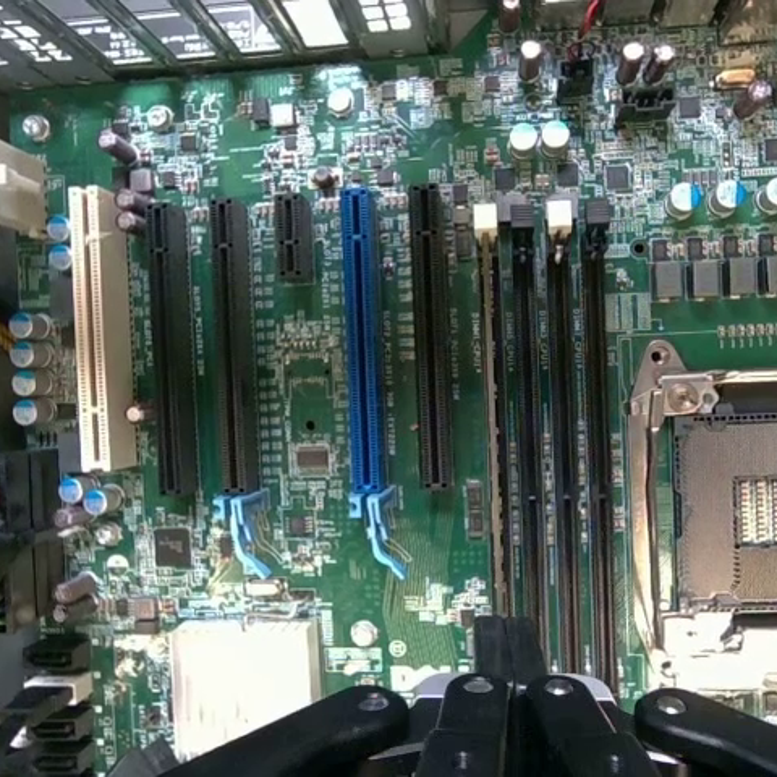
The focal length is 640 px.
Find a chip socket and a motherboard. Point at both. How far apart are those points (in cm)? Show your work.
Chip socket: pixel (763, 481), depth: about 18.7 cm
Motherboard: pixel (522, 322), depth: about 19.0 cm
Offset in the image plane: about 8.5 cm
Depth offset = 19.0 - 18.7 = 0.3 cm
Total distance = sqrt(offset in the image plane^2 + depth offset^2) = sqrt(8.5^2 + 0.3^2) = 8.5 cm
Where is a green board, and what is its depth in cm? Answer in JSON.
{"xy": [439, 130], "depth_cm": 19.4}
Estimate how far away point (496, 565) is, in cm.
18.8
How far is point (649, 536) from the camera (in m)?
0.19
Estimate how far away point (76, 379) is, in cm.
20.5
